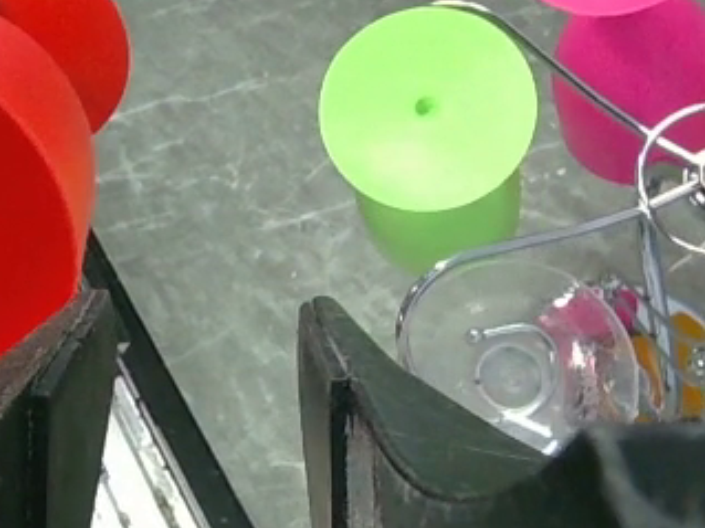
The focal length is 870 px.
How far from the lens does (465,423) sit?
92 millimetres

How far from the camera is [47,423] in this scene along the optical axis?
9.7 centimetres

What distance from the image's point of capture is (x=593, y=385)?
0.866 feet

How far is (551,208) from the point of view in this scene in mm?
645

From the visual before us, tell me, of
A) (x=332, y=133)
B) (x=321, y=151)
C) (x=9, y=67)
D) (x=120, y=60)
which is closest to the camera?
(x=9, y=67)

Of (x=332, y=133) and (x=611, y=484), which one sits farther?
(x=332, y=133)

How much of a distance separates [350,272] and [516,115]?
35.6cm

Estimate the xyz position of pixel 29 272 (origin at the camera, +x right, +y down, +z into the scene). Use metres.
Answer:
(-0.066, 0.002, 0.172)

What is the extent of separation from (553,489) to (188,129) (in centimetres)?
69.9

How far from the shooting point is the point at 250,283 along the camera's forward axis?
658mm

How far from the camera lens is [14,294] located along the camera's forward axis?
173 mm

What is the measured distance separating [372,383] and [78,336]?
0.145ft

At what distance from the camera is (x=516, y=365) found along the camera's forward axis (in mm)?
271

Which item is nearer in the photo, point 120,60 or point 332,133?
point 120,60

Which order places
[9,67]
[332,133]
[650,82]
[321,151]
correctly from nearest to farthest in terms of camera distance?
1. [9,67]
2. [332,133]
3. [650,82]
4. [321,151]

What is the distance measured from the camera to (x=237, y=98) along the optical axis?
71.9 centimetres

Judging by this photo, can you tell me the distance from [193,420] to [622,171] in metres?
0.346

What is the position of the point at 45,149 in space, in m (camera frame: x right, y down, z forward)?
(-0.051, -0.019, 0.139)

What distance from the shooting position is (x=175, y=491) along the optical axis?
610 mm

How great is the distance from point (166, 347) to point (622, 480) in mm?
633

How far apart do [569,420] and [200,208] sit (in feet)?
1.549

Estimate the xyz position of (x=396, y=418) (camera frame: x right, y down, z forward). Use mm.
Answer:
(4, 16, 92)
